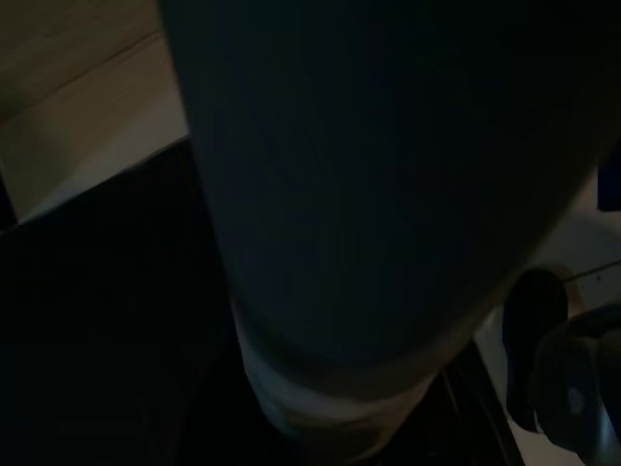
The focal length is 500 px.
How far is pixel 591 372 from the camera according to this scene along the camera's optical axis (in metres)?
0.289

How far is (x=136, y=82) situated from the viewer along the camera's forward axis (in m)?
0.672

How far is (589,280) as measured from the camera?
56.3 centimetres

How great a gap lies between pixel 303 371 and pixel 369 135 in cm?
3.2

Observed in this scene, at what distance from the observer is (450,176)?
4.4 centimetres

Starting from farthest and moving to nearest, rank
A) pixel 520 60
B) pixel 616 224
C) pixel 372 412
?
pixel 616 224, pixel 372 412, pixel 520 60

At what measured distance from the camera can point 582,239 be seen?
567mm

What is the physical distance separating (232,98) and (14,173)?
832 mm

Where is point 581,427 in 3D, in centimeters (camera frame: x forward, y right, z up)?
(30.1, 16.5, -11.8)

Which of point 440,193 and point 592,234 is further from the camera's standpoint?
point 592,234

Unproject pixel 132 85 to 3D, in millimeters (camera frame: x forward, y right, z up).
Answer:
(674, -243, 202)

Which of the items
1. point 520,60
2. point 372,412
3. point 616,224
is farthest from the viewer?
point 616,224

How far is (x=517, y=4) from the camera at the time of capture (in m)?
0.037

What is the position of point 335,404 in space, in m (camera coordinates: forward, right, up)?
(0.062, 0.003, -0.022)

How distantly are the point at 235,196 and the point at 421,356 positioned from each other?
2.9 cm

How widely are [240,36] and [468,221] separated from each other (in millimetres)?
26

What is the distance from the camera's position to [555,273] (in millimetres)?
572

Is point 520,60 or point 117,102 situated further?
point 117,102

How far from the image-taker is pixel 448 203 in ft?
0.148

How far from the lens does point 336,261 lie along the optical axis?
0.163ft

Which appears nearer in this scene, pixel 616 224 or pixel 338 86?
pixel 338 86

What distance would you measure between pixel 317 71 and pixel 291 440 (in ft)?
0.162
